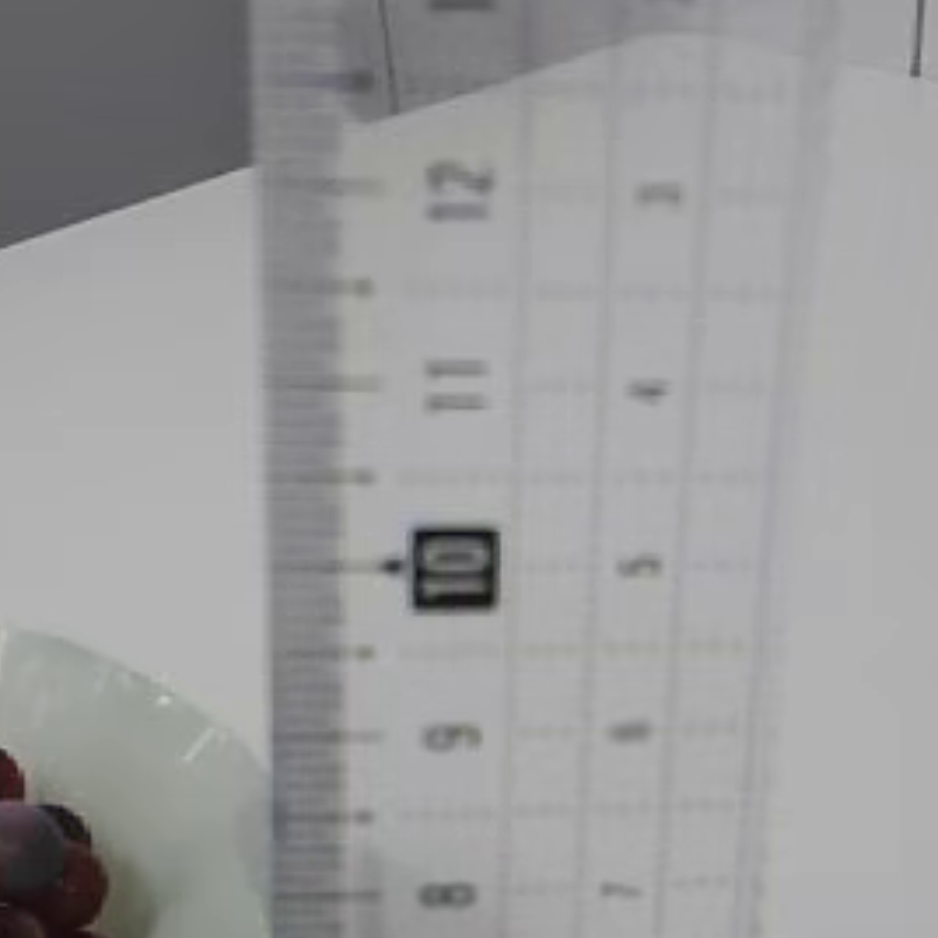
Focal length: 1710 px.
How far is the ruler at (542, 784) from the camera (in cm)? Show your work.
True span ≈ 2.9 cm
Opposite edges: (278, 784), (761, 784)
Apparent span = 761 - 278 = 483 px
Depth = focal length × true span / apparent span = 1710 × 2.9 / 483 = 10.3 cm
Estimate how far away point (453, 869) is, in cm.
10.3
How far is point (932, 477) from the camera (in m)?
0.52
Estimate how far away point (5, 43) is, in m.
1.12
